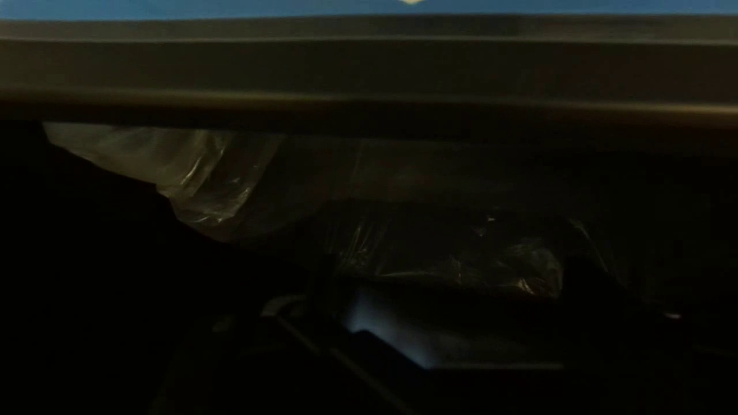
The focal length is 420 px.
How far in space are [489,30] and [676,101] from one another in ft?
0.142

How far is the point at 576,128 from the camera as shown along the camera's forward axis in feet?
0.314

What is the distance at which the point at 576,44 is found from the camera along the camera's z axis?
0.319 ft

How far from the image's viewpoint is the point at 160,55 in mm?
119

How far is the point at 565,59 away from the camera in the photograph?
97 mm

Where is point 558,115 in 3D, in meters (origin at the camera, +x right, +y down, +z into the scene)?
(0.042, -0.021, 0.095)

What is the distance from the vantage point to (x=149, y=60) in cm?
11.9

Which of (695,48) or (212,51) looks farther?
(212,51)

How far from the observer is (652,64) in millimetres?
93

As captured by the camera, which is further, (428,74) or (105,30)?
(105,30)

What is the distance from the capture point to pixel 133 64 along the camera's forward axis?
0.120m

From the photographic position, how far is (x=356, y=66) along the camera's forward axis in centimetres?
10.6

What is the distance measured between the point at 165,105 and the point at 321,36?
0.047 m

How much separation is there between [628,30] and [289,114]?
3.26 inches

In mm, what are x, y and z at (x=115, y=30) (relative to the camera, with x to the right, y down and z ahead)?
(-75, -53, 125)

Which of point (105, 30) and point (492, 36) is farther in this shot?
point (105, 30)

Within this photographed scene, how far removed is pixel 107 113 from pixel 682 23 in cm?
15.0

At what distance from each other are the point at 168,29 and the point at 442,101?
3.25 inches

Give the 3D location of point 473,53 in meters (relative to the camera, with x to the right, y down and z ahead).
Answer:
(0.024, -0.037, 0.101)

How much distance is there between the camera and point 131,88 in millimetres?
117

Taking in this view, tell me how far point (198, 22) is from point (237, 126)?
0.107 feet
